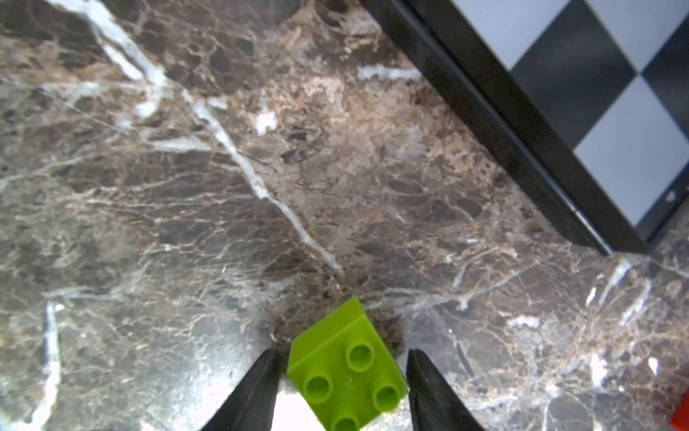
From the camera's viewpoint, the closer of the spot at pixel x=551, y=228 and the spot at pixel x=346, y=399 is the spot at pixel x=346, y=399.
Measured in 3D, the distance from the lime brick at x=346, y=370 to the spot at pixel x=551, y=228 is 4.2 in.
The picture puts the lime brick at x=346, y=370 at a depth of 3.3 in.
The distance between the lens and the spot at pixel x=357, y=29 is 3.7 in.
The z-distance from the camera to the spot at pixel x=261, y=31 is 3.6 in.
